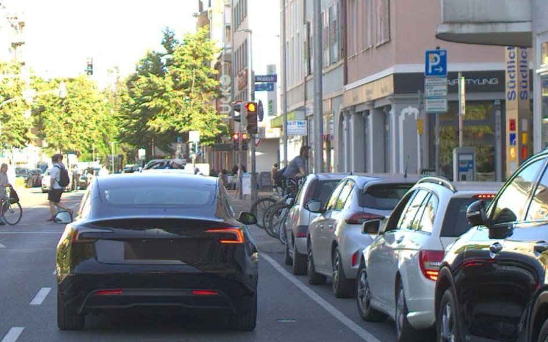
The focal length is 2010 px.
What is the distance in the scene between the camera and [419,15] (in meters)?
53.1

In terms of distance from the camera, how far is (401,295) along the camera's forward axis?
1826 centimetres

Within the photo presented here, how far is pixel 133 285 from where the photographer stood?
689 inches

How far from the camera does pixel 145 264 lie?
17512 millimetres

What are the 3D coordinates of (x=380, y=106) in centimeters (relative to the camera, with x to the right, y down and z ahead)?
(321, -196, 6114)

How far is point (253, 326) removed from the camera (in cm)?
1806

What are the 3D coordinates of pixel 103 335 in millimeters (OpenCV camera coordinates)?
(-1553, 1488, 18217)

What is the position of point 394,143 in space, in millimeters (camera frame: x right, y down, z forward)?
(3448, -792, 58156)

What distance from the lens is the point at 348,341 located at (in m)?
18.0

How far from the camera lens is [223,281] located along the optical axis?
57.3 ft

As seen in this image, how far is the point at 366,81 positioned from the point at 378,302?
4514 centimetres

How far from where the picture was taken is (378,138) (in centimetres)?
6317

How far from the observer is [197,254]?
17.5m
